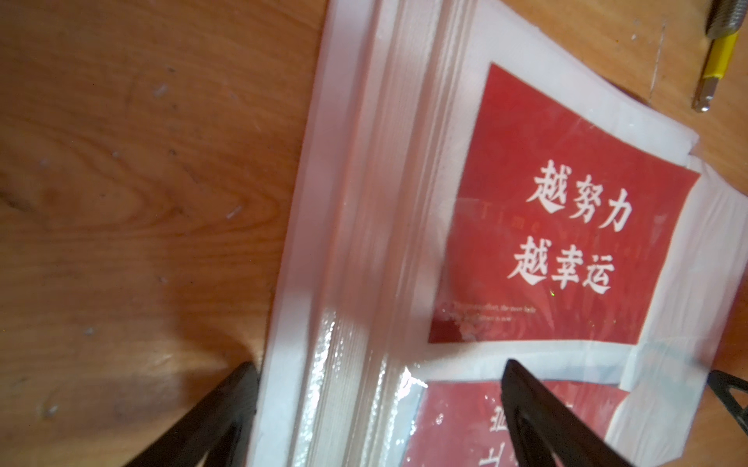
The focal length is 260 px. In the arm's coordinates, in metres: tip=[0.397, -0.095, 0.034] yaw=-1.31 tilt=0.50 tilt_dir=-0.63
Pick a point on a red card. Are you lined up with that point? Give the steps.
Red card: at (570, 205)
Going straight down, the gripper lands at: (364, 358)
Gap right in the picture ≈ 0.097 m
Gap up in the picture ≈ 0.055 m
Picture right, in the arm's axes = (cos(yaw), sin(yaw)) = (cos(-1.31), sin(-1.31)) = (0.258, -0.966)
Picture up, in the arm's axes = (-sin(yaw), cos(yaw)) = (0.966, 0.258)
Move = gap right · picture right + gap up · picture up = 0.097 · (0.258, -0.966) + 0.055 · (0.966, 0.258) = (0.078, -0.080) m
New position = tip + move = (0.397, -0.095) + (0.078, -0.080) = (0.475, -0.175) m
Distance to move = √(0.078² + (-0.080)²) = 0.112 m
Lined up (within 0.02 m)? 0.112 ≥ 0.02, so no
